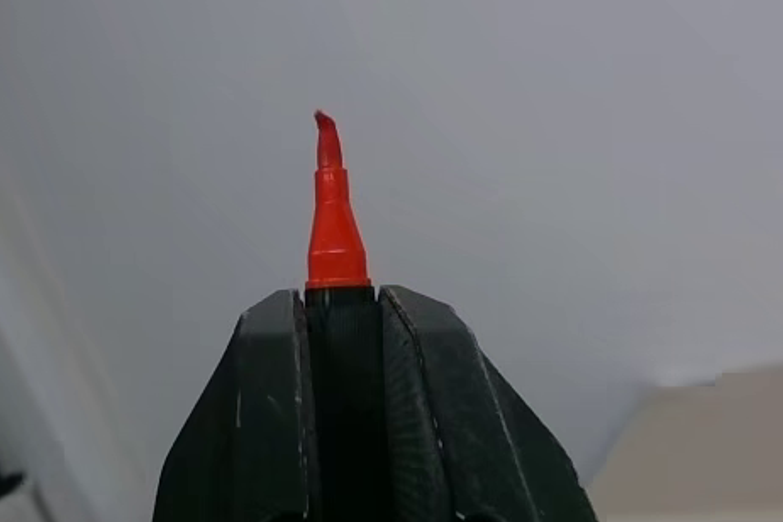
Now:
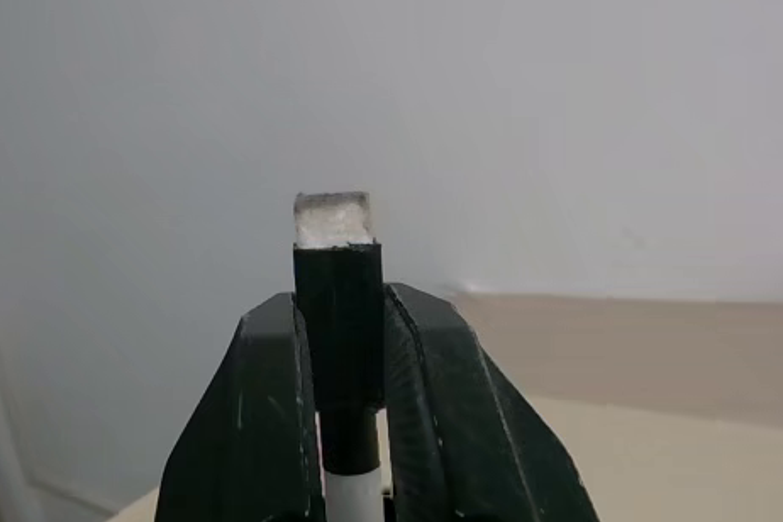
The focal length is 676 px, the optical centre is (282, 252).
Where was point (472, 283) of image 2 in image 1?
[669, 376]
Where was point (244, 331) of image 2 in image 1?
on the gripper
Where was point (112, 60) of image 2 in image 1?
[234, 254]
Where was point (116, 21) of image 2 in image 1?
[227, 219]
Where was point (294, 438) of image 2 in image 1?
on the gripper
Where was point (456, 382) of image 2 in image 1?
on the gripper
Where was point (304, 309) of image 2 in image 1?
on the gripper
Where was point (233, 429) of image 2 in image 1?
on the gripper
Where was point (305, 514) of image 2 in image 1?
on the gripper
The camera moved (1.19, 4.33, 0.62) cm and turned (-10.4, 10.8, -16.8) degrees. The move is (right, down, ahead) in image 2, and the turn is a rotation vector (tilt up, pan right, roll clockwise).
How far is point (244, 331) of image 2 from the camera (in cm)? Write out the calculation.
In image 1: it moves with the camera, so can't triangulate
Depth ~ 8.6 cm
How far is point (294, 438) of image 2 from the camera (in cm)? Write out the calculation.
In image 1: it moves with the camera, so can't triangulate
Depth ~ 6.5 cm
